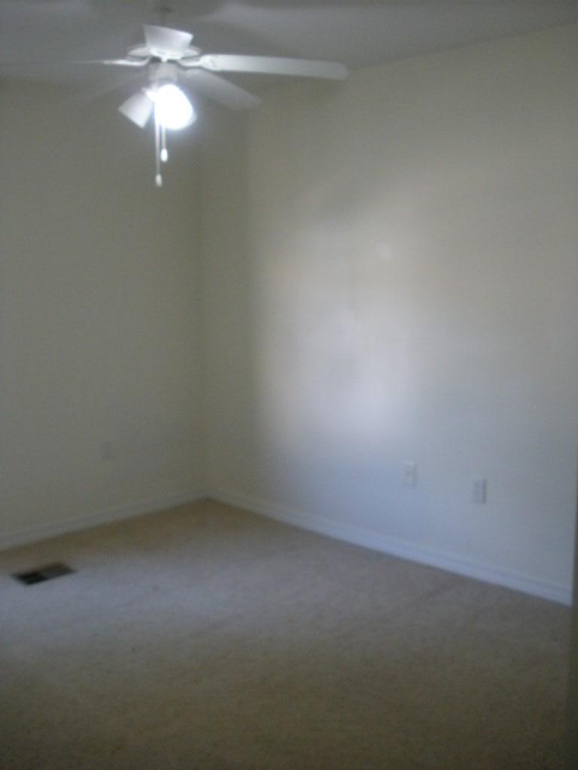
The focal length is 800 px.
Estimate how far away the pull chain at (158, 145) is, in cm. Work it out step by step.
Edge pixels: (157, 114), (158, 187)
Physical size ≈ 26.9 cm
Size in pixels = √((158 - 157)² + (187 - 114)²) = 73 px
Depth = focal length · physical size / size in pixels = 800 · 26.9 / 73 = 294.8 cm
